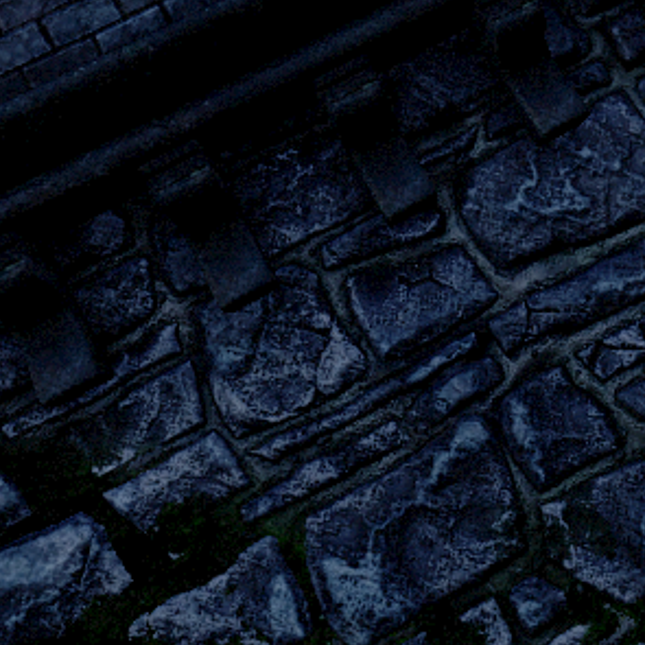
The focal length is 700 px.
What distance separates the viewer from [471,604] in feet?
12.7

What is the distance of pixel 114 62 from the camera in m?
3.59

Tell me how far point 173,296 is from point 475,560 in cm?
220

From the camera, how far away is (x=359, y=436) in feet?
13.0

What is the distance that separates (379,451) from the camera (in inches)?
156

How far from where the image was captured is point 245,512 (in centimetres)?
402

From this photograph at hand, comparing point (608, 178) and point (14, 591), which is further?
point (14, 591)

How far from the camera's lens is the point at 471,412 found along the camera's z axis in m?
3.90

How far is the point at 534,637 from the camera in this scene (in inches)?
151

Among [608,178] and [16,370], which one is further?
[16,370]

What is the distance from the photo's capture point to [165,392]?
4.09m

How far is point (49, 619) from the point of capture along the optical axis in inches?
162

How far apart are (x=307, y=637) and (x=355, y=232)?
2.18 m

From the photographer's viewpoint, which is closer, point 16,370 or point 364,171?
point 364,171

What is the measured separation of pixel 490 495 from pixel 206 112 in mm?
2547

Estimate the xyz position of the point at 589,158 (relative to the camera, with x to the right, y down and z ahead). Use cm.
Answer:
(158, -97, 385)

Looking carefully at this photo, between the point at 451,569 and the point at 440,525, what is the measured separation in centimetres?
24

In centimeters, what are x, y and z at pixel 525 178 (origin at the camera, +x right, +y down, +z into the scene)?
(120, -85, 389)

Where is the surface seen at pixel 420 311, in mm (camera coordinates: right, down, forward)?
(580, -69, 3946)

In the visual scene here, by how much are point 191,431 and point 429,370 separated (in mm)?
1328

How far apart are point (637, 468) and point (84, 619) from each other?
120 inches
